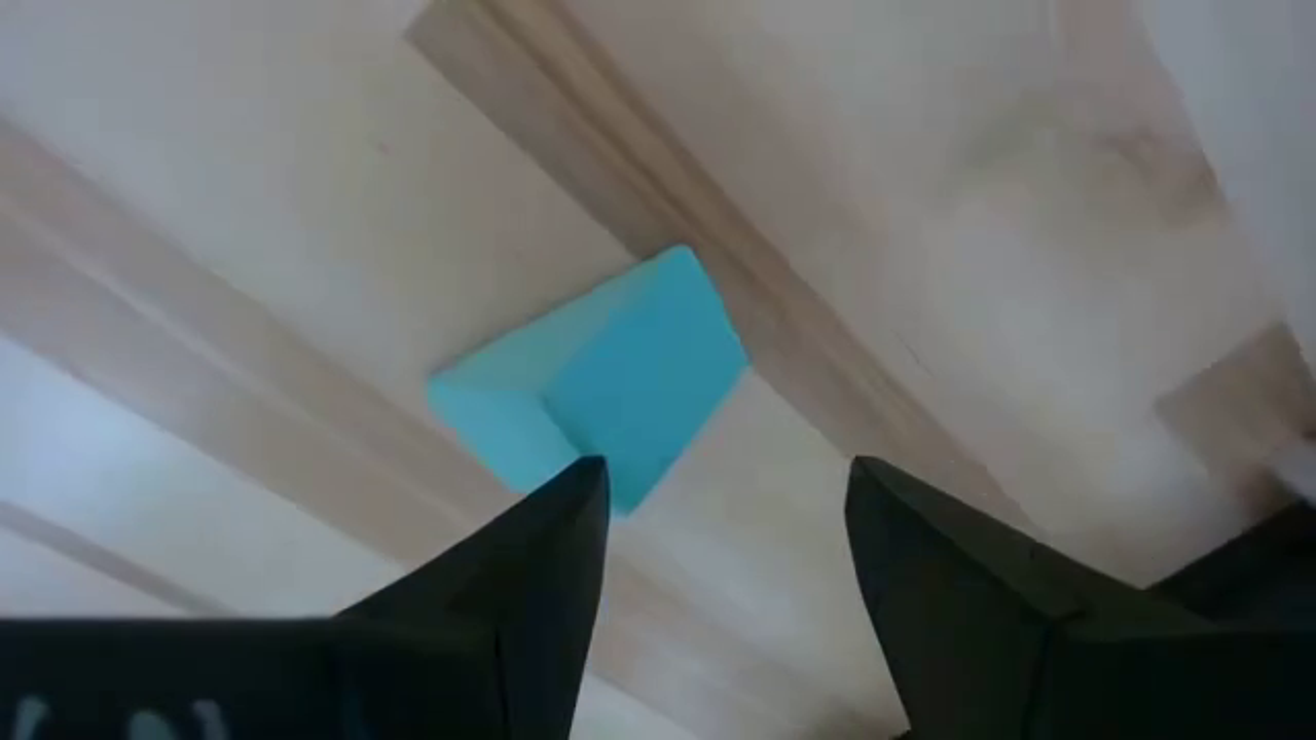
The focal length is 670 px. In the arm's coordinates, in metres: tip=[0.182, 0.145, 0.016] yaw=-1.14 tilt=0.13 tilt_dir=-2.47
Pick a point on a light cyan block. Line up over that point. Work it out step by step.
Light cyan block: pixel (597, 381)
Where the gripper would land: (718, 412)
Gap right in the picture ≈ -0.022 m
Gap up in the picture ≈ 0.017 m
Picture right, in the arm's axes = (cos(yaw), sin(yaw)) = (cos(-1.14), sin(-1.14)) = (0.418, -0.909)
Picture up, in the arm's axes = (-sin(yaw), cos(yaw)) = (0.909, 0.418)
Move = gap right × picture right + gap up × picture up = -0.022 × (0.418, -0.909) + 0.017 × (0.909, 0.418) = (0.006, 0.027) m
Target = tip + move = (0.182, 0.145) + (0.006, 0.027) = (0.188, 0.172) m
Length of the move = √(0.006² + 0.027²) = 0.028 m
Lined up to begin with (within 0.02 m)? 0.028 ≥ 0.02, so no
